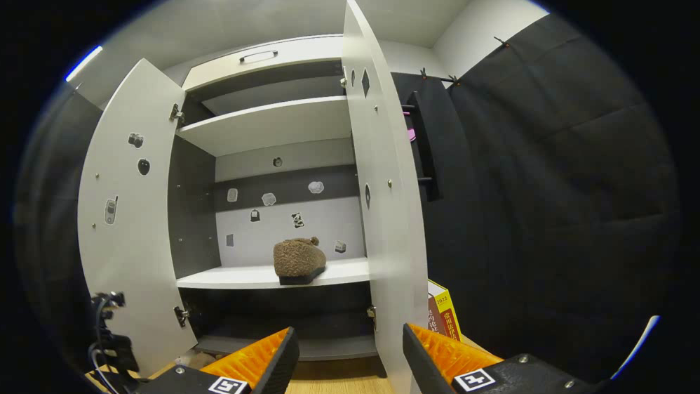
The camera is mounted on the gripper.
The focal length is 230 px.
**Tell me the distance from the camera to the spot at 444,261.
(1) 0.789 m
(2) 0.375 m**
(1) 0.789 m

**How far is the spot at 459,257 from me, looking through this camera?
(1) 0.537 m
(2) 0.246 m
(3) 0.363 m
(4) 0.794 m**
(4) 0.794 m

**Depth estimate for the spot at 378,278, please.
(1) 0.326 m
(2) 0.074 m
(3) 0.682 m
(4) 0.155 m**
(1) 0.326 m

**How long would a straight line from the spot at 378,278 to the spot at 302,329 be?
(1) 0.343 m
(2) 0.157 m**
(1) 0.343 m

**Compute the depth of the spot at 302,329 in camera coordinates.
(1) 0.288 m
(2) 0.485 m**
(2) 0.485 m

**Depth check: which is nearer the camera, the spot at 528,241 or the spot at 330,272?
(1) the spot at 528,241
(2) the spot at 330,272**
(2) the spot at 330,272

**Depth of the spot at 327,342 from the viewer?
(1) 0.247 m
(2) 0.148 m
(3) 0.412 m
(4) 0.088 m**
(3) 0.412 m

